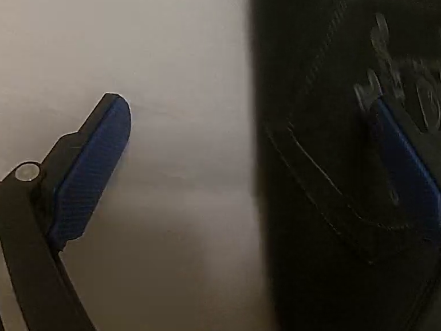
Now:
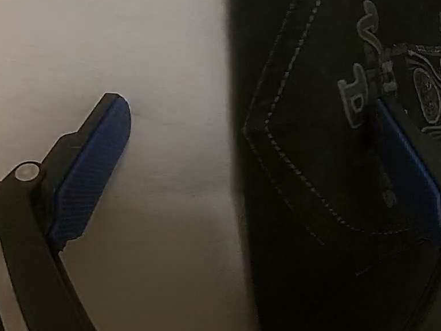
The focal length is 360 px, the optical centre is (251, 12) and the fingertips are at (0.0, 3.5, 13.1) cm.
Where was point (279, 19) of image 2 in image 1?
[301, 29]
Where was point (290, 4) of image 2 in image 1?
[310, 16]
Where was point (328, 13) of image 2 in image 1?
[344, 25]
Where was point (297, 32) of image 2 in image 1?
[317, 41]
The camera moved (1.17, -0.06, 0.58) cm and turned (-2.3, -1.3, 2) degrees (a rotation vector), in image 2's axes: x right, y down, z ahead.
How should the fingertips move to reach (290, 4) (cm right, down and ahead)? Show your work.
Same point in image 1: (310, 16)
Lens distortion: small
With the camera's turn undone = (310, 16) rotated by (2.3, 1.3, -2) degrees = (318, -1)
Parallax in x = 318 - 290 = 28 px
Pixels from centre = 318 - 251 = 67 px
Depth = (focal length · move right - pixels from centre · move ahead) / parallax = (360 · 1.17 - 67 · 0.58) / 28 = (421.2 - 38.86) / 28 = 382.34 / 28 = 13.7 cm
Right of the camera = (x - centre x) · depth / focal length = (290 - 251) · 13.7 / 360 = 1.5 cm
Down from the camera = (y - centre y) · depth / focal length = (4 - 12) · 13.7 / 360 = -0.3 cm
From the fingertips = (right, down, depth) - fingertips = (1.5, -0.3, 13.7) - (0.0, 3.5, 13.1) = (1.5, -3.8, 0.6) cm
If I closed now, would that point be between the fingertips? no
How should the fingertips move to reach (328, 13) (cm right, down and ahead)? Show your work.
Same point in image 1: (344, 25)
Lens distortion: small
With the camera's turn undone = (344, 25) rotated by (2.3, 1.3, -2) degrees = (353, 7)
Parallax in x = 353 - 328 = 25 px
Pixels from centre = 353 - 251 = 102 px
Depth = (focal length · move right - pixels from centre · move ahead) / parallax = (360 · 1.17 - 102 · 0.58) / 25 = (421.2 - 59.16) / 25 = 362.04 / 25 = 14.5 cm
Right of the camera = (x - centre x) · depth / focal length = (328 - 251) · 14.5 / 360 = 3.1 cm
Down from the camera = (y - centre y) · depth / focal length = (13 - 12) · 14.5 / 360 = 0.0 cm
From the fingertips = (right, down, depth) - fingertips = (3.1, 0.0, 14.5) - (0.0, 3.5, 13.1) = (3.1, -3.5, 1.4) cm
If I closed now, would that point be between the fingertips? no
